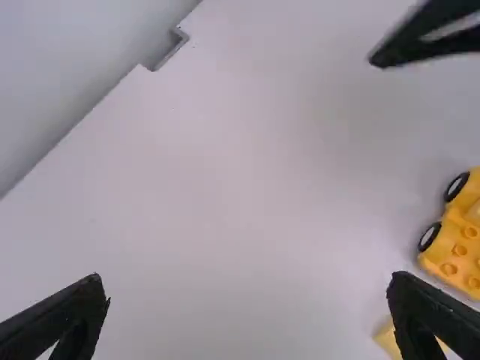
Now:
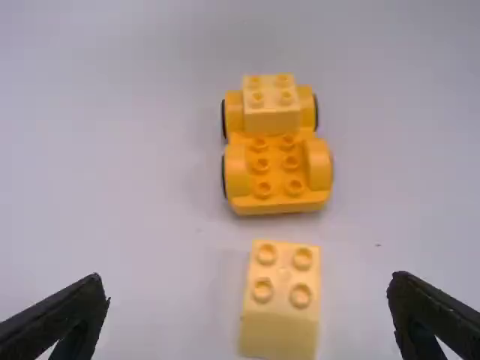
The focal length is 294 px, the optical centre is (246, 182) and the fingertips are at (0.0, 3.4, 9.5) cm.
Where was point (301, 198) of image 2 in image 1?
[471, 290]
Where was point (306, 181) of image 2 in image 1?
out of view
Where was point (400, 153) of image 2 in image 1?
out of view
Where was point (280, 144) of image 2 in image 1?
out of view
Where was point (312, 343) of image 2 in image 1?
out of view
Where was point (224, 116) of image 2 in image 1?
[458, 189]
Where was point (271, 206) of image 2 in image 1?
[448, 282]
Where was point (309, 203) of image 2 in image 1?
[472, 296]
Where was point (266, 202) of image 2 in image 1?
[447, 277]
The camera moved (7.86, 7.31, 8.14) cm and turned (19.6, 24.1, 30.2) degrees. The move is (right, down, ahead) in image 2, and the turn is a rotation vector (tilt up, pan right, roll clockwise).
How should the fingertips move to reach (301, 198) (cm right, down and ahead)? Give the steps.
Same point in image 1: (471, 290)
Lens distortion: small
With the camera's turn undone = (471, 290) rotated by (-19.6, -24.1, -30.2) degrees = (376, 285)
Shift in y = 285 - 198 = 87 px
Pixels from centre = 285 - 182 = 103 px
Depth = (focal length · move down - pixels from centre · move ahead) / shift = (294 · 7.31 - 103 · 8.14) / 87 = (2149.14 - 838.42) / 87 = 1310.72 / 87 = 15.1 cm
Right of the camera = (x - centre x) · depth / focal length = (301 - 246) · 15.1 / 294 = 2.8 cm
Down from the camera = (y - centre y) · depth / focal length = (198 - 182) · 15.1 / 294 = 0.8 cm
Offset = (right, down, depth) - fingertips = (2.8, 0.8, 15.1) - (0.0, 3.4, 9.5) = (2.8, -2.6, 5.6) cm
Between the fingers? no
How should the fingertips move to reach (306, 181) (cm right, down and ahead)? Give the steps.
Same point in image 1: out of view, so can't triangulate
Depth by eye ≈ 15.6 cm
Right of the camera = (x - centre x) · depth / focal length = (306 - 246) · 15.6 / 294 = 3.2 cm
Down from the camera = (y - centre y) · depth / focal length = (181 - 182) · 15.6 / 294 = -0.1 cm
Offset = (right, down, depth) - fingertips = (3.2, -0.1, 15.6) - (0.0, 3.4, 9.5) = (3.2, -3.5, 6.1) cm
Between the fingers? no
